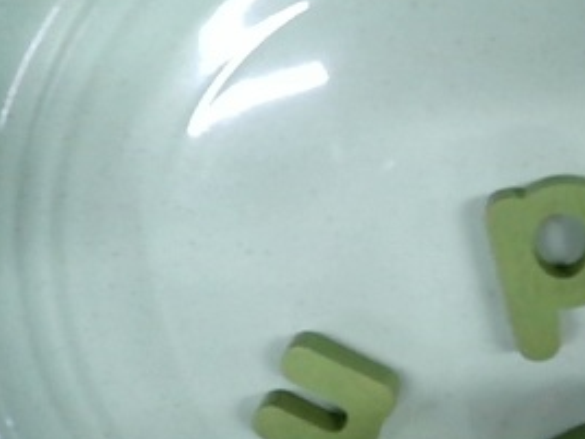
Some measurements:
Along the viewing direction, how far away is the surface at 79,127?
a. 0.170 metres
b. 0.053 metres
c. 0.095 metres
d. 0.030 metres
a. 0.170 metres
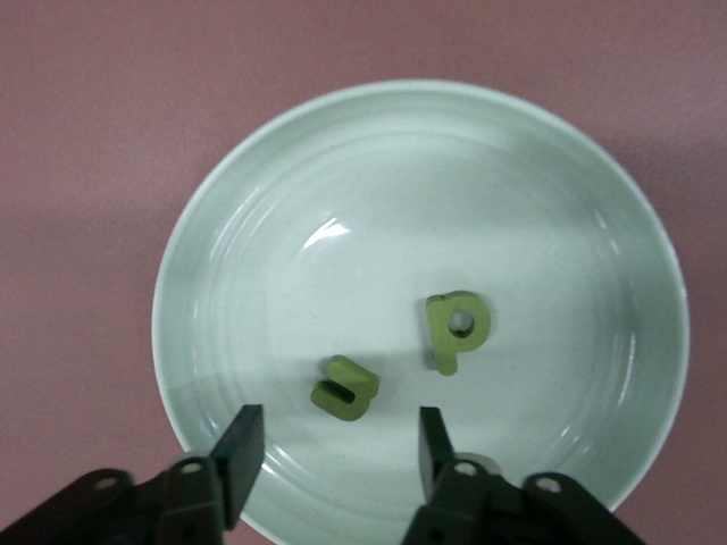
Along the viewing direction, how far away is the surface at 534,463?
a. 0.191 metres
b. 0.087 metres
a. 0.191 metres
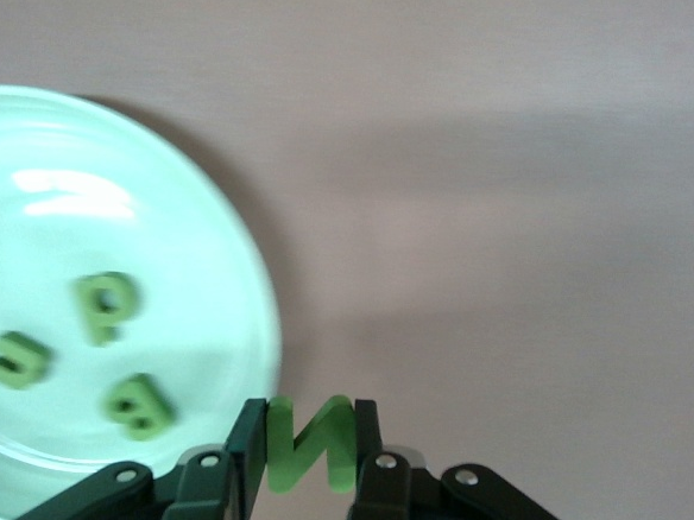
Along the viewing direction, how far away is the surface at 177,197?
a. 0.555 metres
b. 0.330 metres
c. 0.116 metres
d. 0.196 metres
d. 0.196 metres
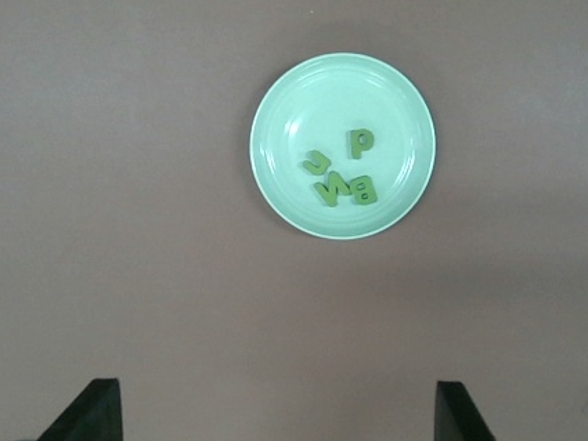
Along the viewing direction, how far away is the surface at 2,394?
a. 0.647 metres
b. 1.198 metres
a. 0.647 metres
